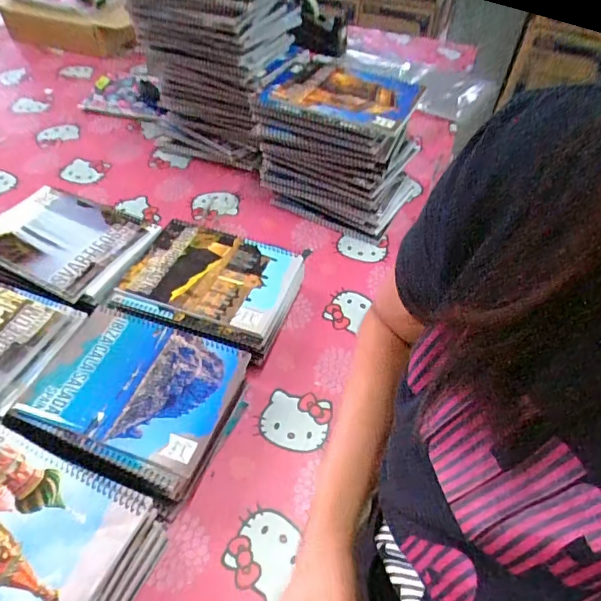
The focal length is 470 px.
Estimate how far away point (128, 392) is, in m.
0.495
